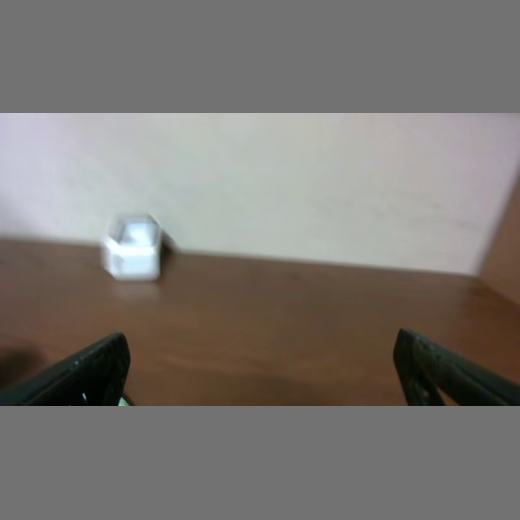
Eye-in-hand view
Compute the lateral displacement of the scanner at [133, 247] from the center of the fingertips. left 22.3 cm
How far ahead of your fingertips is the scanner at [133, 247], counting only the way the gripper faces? 35.9 cm
